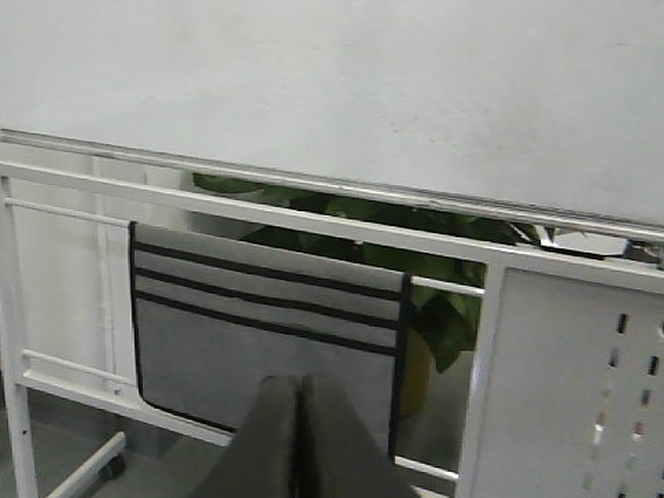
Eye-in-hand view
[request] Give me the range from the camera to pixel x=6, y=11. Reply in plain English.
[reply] It's about 90.8 centimeters away.
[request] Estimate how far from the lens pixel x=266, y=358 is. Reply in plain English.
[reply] 87.4 centimeters.
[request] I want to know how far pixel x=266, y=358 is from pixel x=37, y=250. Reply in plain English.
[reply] Looks like 84.7 centimeters.
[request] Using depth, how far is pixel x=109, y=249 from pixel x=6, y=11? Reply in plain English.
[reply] About 39.4 centimeters, straight-line.
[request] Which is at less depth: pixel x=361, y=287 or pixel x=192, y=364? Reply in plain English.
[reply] Pixel x=361, y=287 is closest.
